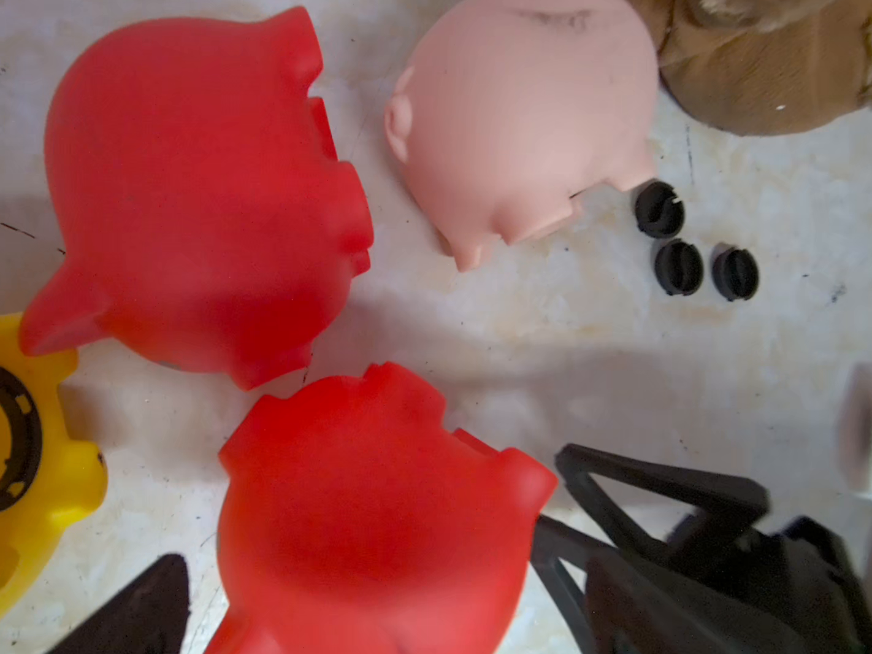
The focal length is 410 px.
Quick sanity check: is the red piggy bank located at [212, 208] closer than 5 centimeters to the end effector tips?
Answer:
no
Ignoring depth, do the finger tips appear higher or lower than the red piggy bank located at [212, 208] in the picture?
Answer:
lower
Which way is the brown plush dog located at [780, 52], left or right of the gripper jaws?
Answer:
right
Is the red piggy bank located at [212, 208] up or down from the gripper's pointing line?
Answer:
up
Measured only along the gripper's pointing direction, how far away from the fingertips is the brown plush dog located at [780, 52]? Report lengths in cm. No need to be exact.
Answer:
about 20 centimeters
